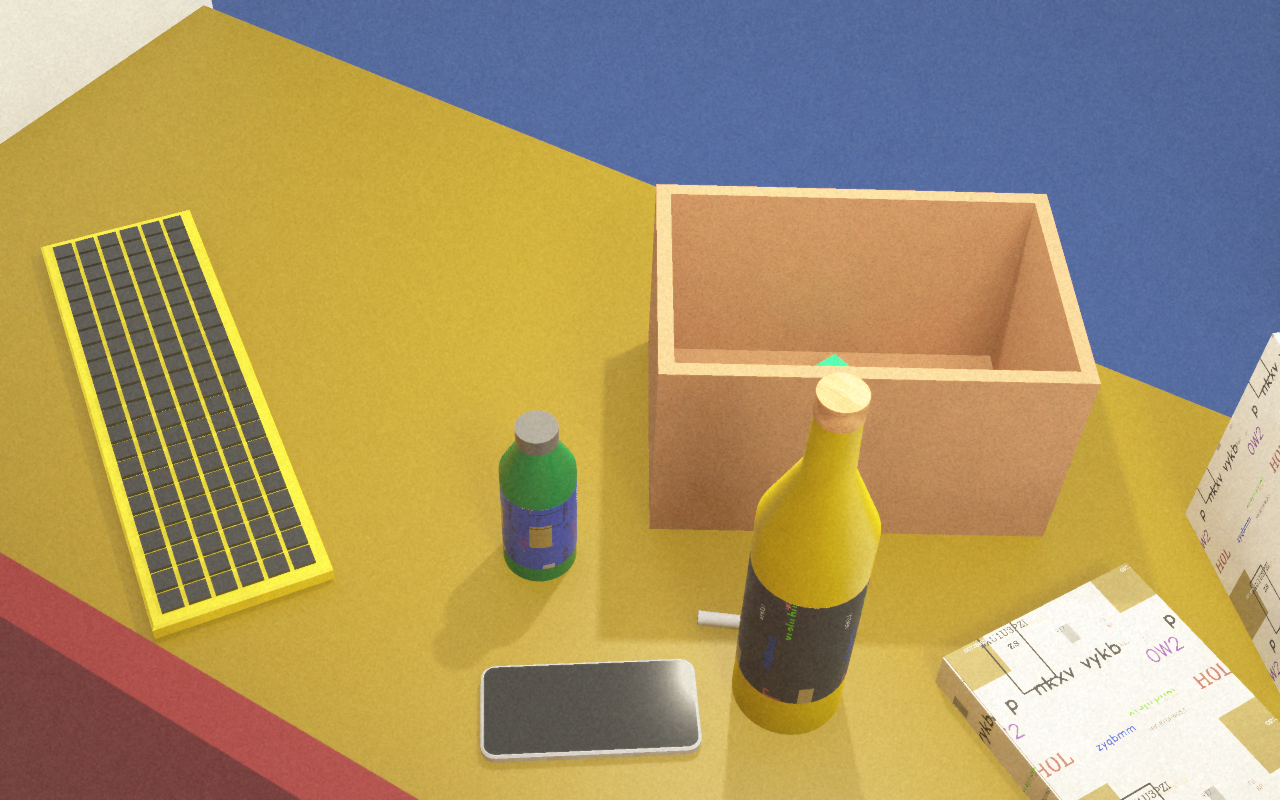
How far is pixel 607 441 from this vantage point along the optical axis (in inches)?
46.70

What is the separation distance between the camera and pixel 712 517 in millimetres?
1118

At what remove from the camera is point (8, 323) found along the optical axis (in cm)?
125.4

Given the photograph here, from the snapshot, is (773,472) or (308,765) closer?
(308,765)

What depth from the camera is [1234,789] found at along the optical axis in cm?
96.1

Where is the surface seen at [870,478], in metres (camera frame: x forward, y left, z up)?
(1.084, -0.168, -0.057)

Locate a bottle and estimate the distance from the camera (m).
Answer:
(808, 572), 0.878 m

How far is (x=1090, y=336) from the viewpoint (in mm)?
2313

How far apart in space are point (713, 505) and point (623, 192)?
402 mm

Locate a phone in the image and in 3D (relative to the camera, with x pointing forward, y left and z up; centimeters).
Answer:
[589, 710], at (101.1, 3.4, -21.1)

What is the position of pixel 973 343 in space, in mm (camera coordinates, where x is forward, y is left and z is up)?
(1250, -280, 47)

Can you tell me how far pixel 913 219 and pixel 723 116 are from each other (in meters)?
1.559

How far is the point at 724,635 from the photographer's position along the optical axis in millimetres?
1066

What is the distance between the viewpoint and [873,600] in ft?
3.577

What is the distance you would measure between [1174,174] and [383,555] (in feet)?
6.334

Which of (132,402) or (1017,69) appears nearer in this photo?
(132,402)

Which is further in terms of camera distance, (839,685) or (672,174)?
(672,174)

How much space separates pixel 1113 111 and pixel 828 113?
523 mm

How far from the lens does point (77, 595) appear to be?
3.514 ft
